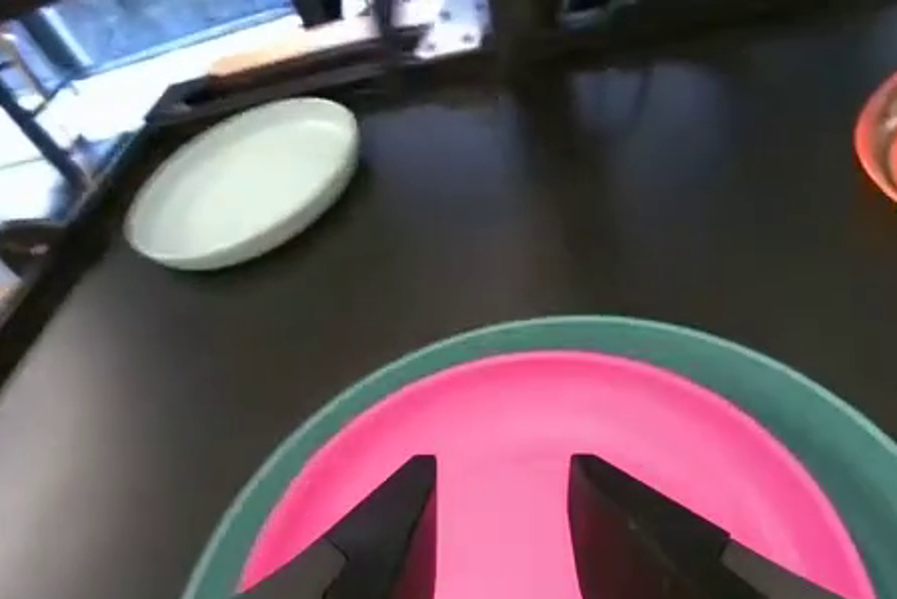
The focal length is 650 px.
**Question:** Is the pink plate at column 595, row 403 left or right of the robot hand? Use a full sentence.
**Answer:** To line up with the pink plate at column 595, row 403, the gripper must shift right.

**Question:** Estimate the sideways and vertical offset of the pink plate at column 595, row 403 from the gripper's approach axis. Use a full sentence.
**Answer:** In the tool frame, pointing the fingers straight at the pink plate at column 595, row 403 calls for a shift of 4.9 cm right and 4.3 cm down.

